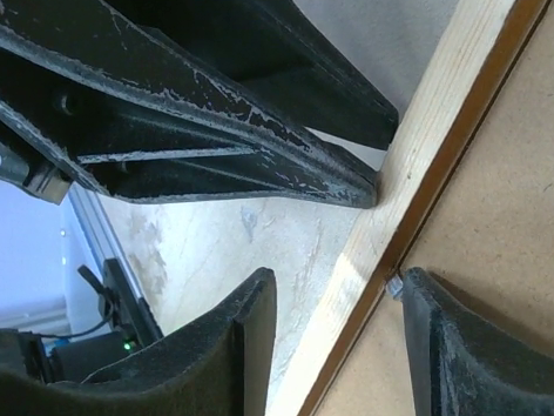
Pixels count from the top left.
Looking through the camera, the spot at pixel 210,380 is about 7.7 cm away.
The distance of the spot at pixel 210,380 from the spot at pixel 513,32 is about 9.4 cm.
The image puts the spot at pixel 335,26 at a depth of 18.0 cm.
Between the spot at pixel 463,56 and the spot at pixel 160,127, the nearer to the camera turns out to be the spot at pixel 463,56.
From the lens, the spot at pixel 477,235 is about 12.9 cm away.
